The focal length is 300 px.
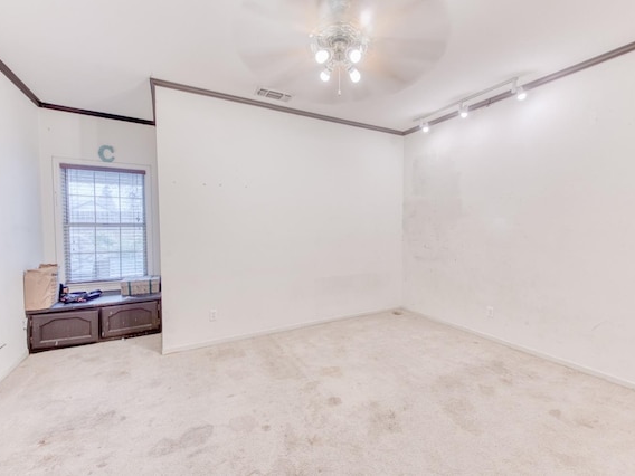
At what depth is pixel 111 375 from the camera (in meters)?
2.69

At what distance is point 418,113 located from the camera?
3820 millimetres

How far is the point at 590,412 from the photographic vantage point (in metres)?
2.09

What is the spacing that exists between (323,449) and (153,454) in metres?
1.00

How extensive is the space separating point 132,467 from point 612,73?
445 centimetres

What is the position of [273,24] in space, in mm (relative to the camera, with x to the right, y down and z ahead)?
(-309, -1507, 2119)

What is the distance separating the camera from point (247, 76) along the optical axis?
2.88m

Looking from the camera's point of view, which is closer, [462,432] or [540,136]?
[462,432]

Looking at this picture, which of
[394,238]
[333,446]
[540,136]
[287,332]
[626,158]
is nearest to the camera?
[333,446]

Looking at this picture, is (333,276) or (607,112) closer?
(607,112)

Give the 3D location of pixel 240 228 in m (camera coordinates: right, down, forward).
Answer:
(-0.88, -0.11, 3.47)

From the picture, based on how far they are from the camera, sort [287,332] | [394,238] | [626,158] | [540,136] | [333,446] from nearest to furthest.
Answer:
[333,446], [626,158], [540,136], [287,332], [394,238]

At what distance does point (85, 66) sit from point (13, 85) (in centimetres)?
87

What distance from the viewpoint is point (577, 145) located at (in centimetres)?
268

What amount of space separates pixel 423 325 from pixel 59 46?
464 cm

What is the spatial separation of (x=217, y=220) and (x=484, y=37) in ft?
9.67

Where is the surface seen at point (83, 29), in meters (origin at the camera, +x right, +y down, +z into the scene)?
(-1.72, -1.53, 2.24)

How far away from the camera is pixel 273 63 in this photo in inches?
103

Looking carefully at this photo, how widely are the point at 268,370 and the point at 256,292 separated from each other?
3.40ft

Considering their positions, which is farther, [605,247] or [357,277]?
[357,277]

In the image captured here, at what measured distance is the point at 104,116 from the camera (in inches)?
152

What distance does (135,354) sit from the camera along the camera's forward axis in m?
3.12

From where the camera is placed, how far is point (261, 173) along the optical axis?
11.7 ft
